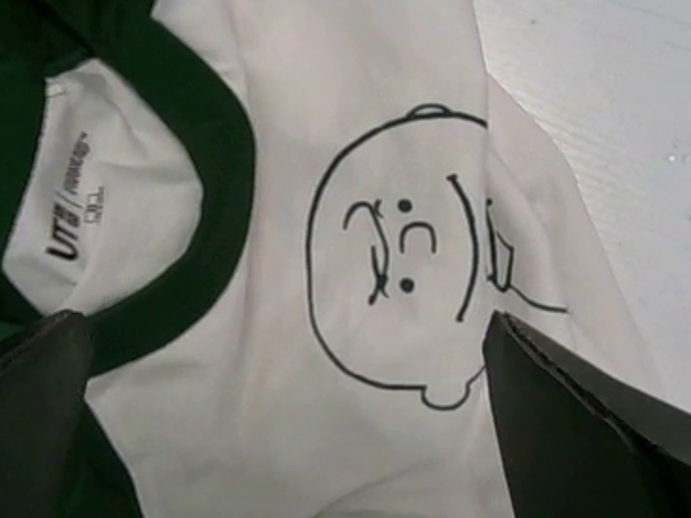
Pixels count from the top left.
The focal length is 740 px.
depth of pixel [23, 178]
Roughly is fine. 229 millimetres
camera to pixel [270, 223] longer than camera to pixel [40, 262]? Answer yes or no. Yes
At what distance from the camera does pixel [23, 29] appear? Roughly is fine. 249 millimetres
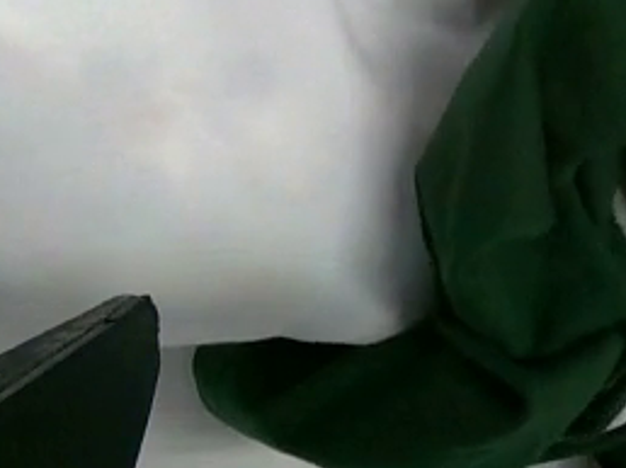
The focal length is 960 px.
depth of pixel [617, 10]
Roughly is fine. 191 millimetres
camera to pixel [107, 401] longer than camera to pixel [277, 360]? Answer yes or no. No
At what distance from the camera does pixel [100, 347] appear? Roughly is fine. 134 millimetres
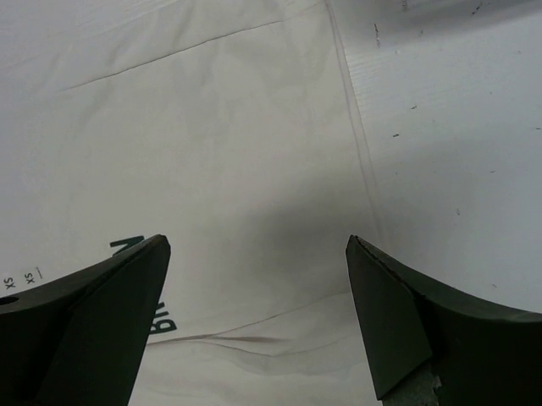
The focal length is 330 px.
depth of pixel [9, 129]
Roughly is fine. 256 millimetres
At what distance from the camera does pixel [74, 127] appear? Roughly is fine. 252 millimetres
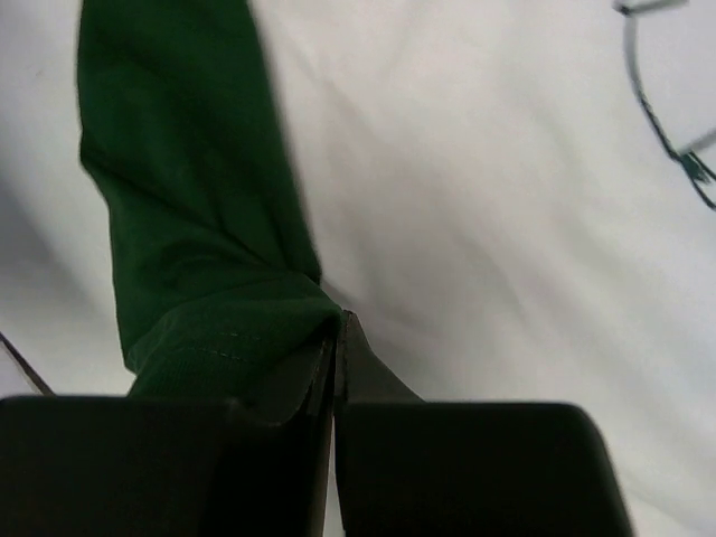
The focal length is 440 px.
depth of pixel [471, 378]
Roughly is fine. 170 millimetres
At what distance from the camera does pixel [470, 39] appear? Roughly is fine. 148 millimetres
